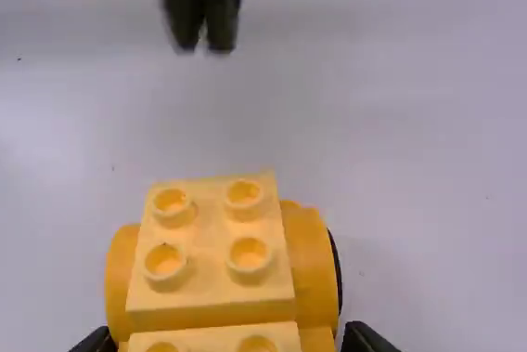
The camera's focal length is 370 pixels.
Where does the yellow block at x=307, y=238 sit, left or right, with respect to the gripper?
Right

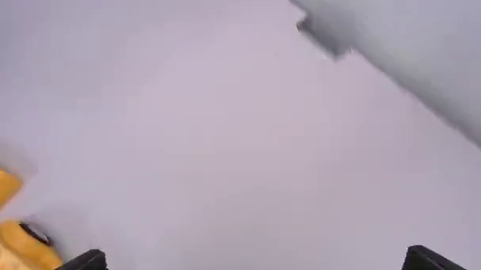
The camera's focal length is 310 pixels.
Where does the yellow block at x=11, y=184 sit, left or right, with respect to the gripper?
Left

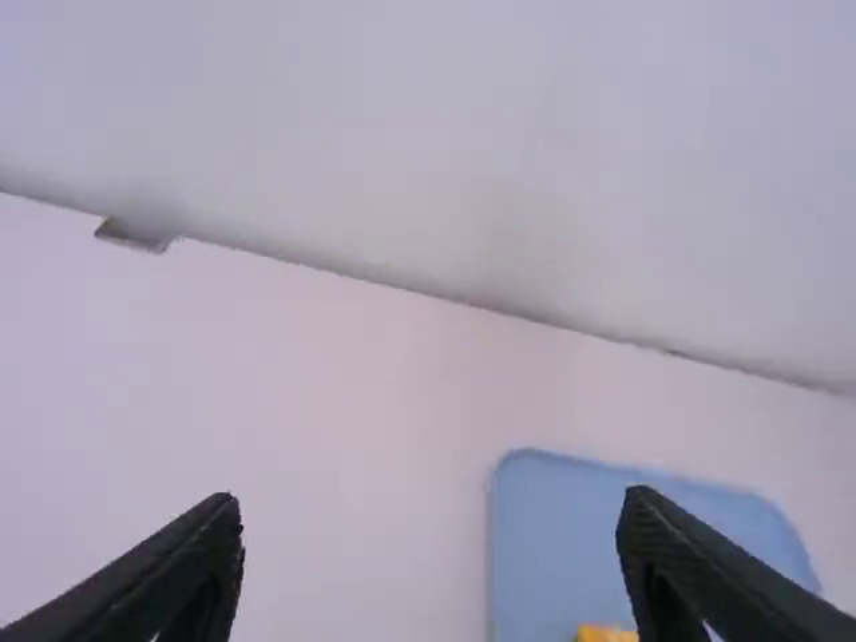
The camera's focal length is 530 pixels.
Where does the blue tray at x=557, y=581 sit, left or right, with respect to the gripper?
Right

